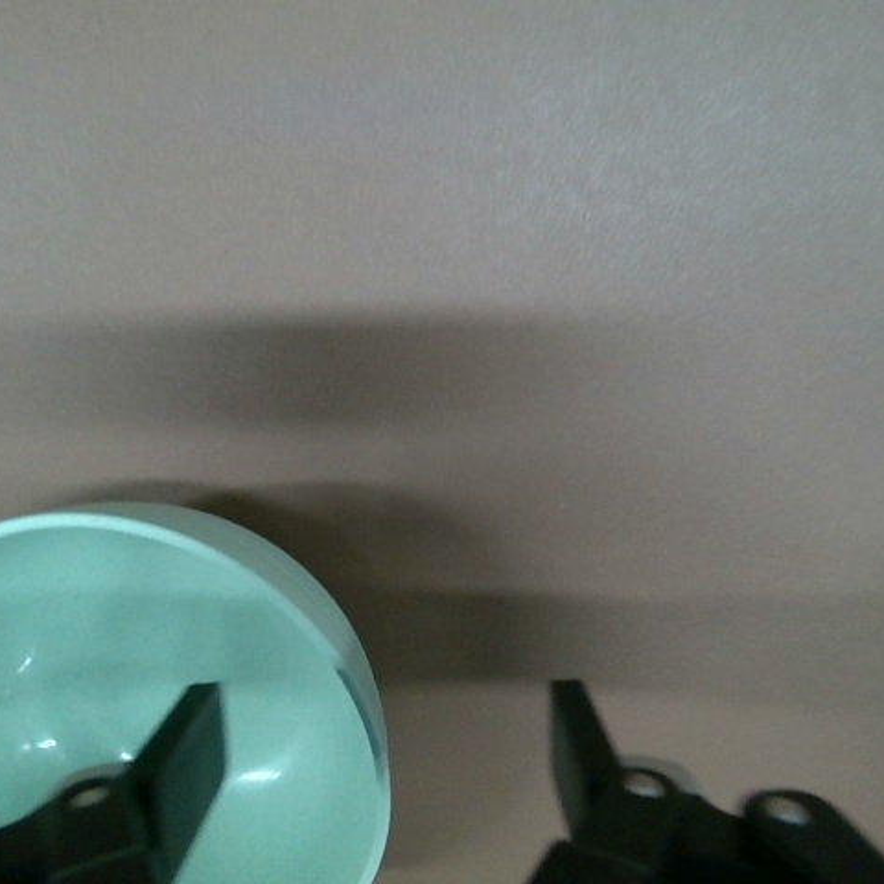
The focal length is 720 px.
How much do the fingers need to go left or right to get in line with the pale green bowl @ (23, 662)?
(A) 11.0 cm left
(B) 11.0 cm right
A

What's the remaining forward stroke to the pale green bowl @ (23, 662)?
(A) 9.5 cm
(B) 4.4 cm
B

